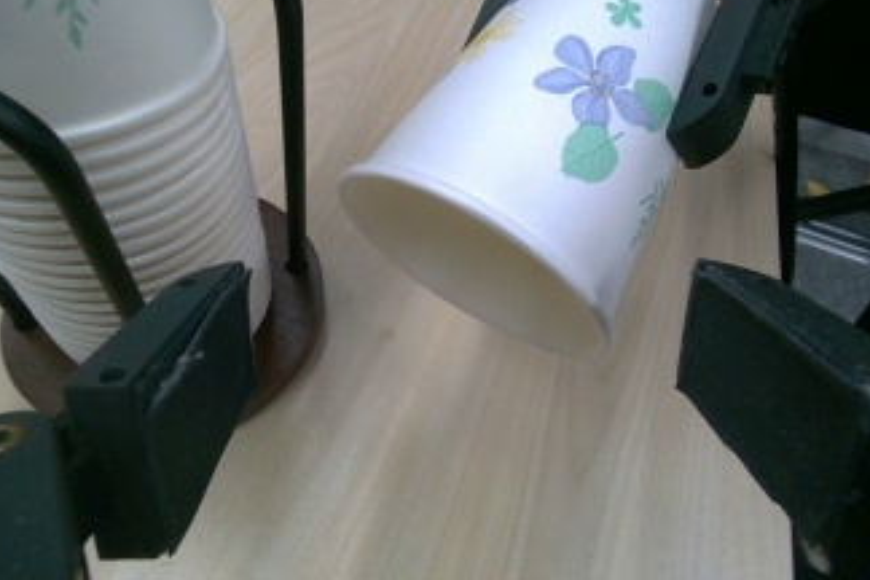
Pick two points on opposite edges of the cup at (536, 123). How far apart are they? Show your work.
True span ≈ 5.4 cm
Edge pixels: (433, 86), (670, 173)
Span in the image = sqrt((670 - 433)^2 + (173 - 86)^2) = 252 px
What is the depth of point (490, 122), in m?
0.109
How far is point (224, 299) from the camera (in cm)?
8.5
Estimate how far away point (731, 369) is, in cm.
7.5
